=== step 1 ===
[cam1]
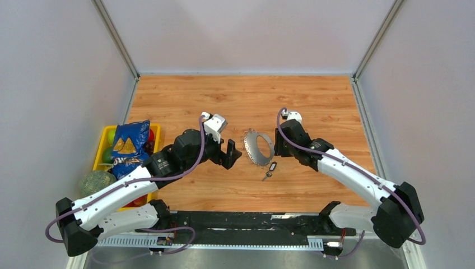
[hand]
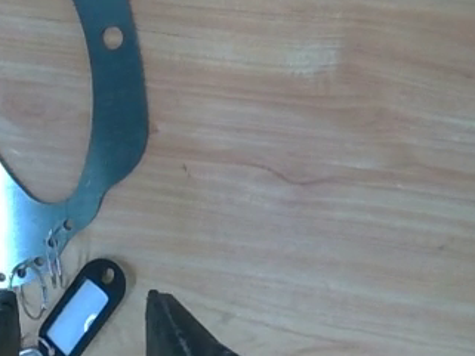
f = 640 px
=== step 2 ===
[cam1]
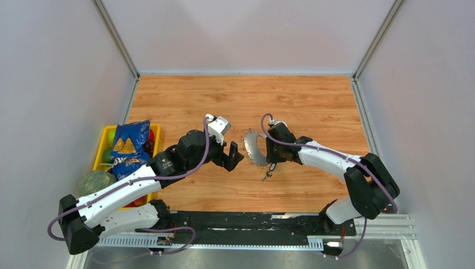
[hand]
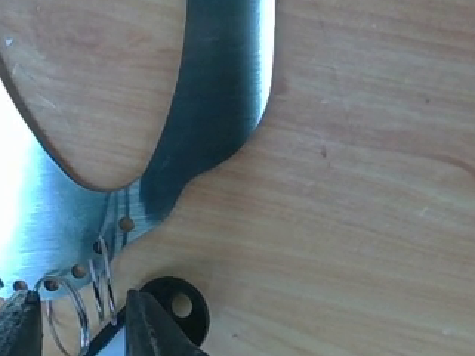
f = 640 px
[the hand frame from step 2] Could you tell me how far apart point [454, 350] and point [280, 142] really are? The actual distance between point [454, 350] and point [280, 142] is close to 7.1 centimetres.
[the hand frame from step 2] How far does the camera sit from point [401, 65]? Measured from the camera, point [401, 65] is 15.6 centimetres away.
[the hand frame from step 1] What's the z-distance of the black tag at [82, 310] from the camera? From the lens, the black tag at [82, 310] is about 24.2 centimetres away.
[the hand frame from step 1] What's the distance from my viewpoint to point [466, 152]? The depth of point [466, 152] is 25.9 centimetres.
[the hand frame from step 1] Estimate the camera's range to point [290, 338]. The distance from the camera to point [290, 338] is 25.8 centimetres.
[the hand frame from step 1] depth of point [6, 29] The distance between the lens and point [6, 29] is 24.3 centimetres.
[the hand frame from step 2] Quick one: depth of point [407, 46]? Relative to the camera, point [407, 46] sits at a depth of 15.5 centimetres.
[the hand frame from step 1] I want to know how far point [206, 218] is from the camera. The distance from the camera to point [206, 218] is 25.3 centimetres.
